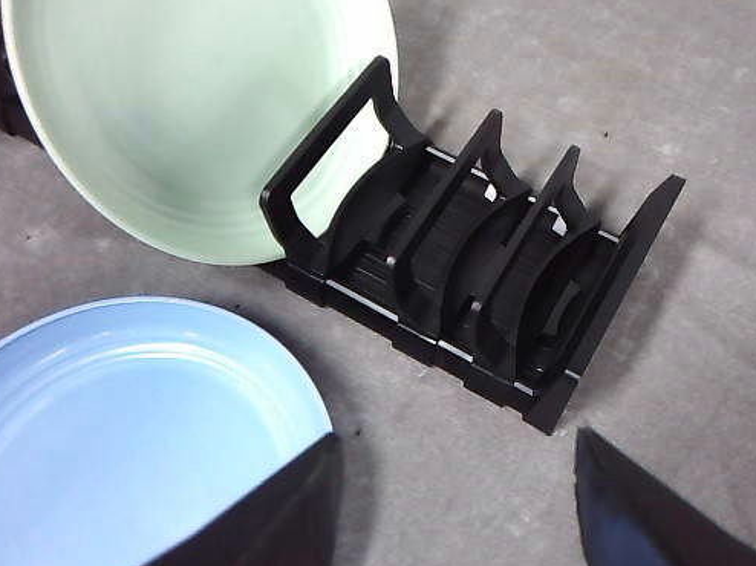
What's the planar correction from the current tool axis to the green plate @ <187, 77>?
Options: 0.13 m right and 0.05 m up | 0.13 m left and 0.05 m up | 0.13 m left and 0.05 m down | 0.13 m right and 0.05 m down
0.13 m left and 0.05 m up
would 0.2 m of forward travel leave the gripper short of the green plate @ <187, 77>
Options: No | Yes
Yes
